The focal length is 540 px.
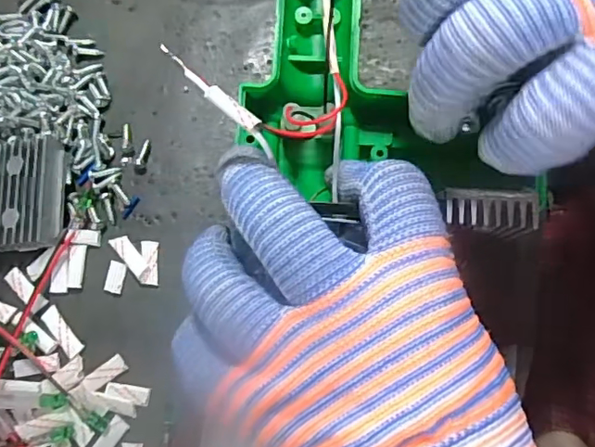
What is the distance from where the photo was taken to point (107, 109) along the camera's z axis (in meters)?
0.244

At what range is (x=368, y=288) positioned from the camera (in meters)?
0.155

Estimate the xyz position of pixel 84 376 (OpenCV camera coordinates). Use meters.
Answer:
(-0.085, 0.061, 0.212)

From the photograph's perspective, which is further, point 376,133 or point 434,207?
point 376,133

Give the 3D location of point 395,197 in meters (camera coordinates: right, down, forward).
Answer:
(0.030, -0.008, 0.166)

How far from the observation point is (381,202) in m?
0.167

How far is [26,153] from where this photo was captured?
0.742ft

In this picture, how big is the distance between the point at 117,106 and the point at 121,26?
0.137 ft

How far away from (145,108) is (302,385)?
152 millimetres

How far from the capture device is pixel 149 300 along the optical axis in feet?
0.727

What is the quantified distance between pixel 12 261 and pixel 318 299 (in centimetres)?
14.8

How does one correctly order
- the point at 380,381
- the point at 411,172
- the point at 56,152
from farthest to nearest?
the point at 56,152
the point at 411,172
the point at 380,381

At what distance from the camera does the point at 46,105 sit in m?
0.240

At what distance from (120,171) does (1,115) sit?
0.060 meters

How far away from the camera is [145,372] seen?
0.215m

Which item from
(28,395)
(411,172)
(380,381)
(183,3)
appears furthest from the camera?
(183,3)

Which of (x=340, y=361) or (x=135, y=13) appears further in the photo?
(x=135, y=13)

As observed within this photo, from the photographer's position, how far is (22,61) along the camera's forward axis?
0.245 meters

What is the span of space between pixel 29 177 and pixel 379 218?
15.1 centimetres

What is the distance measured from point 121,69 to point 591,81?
0.196 meters

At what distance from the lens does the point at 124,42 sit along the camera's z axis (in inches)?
9.99

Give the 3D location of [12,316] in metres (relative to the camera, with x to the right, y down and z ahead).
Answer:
(-0.119, 0.039, 0.220)

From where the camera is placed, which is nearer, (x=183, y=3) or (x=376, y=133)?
(x=376, y=133)
